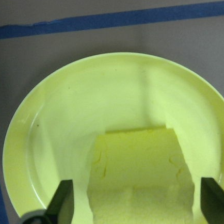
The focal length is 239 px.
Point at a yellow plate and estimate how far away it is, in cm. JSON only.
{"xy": [49, 131], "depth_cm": 19.3}
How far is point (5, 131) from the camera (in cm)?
20.3
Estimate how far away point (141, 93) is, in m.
0.185
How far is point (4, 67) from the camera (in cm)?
19.0
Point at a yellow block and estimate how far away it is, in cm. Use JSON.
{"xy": [135, 152], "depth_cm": 16.7}
